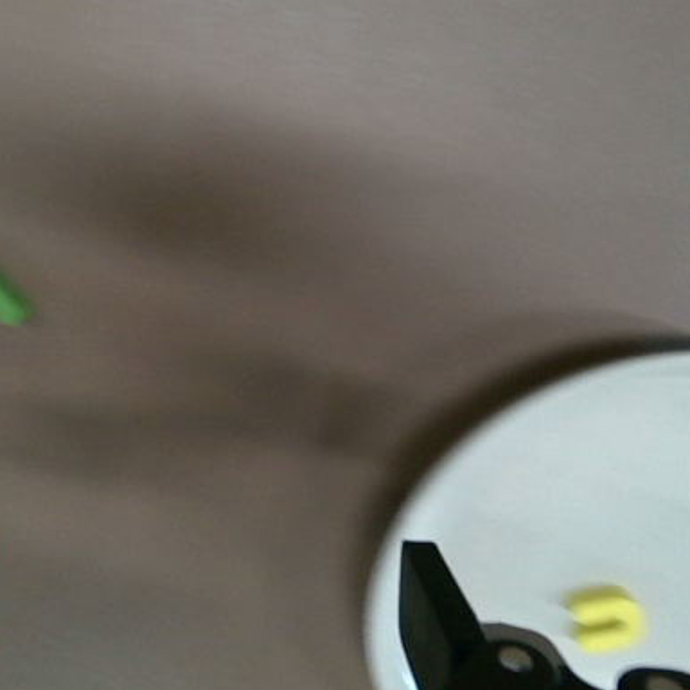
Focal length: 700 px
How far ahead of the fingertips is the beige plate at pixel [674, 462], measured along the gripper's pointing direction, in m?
0.076 metres
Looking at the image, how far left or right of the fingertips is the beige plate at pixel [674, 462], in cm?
right: 16.1 centimetres
